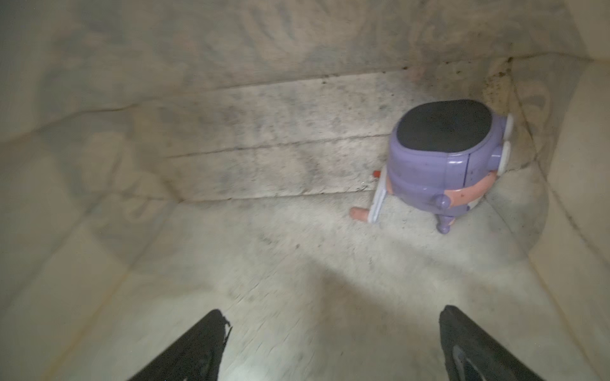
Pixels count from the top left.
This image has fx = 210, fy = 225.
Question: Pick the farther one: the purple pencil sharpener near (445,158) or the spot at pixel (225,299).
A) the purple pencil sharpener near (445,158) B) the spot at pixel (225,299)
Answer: B

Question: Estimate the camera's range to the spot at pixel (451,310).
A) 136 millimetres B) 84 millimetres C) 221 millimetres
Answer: B

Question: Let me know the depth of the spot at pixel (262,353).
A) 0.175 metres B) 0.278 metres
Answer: A

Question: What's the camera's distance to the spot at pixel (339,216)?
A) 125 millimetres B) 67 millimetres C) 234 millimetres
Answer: C

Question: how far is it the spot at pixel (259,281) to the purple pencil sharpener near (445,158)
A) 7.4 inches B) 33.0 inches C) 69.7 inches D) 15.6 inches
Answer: A

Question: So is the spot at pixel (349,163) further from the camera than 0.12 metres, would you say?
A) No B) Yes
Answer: B

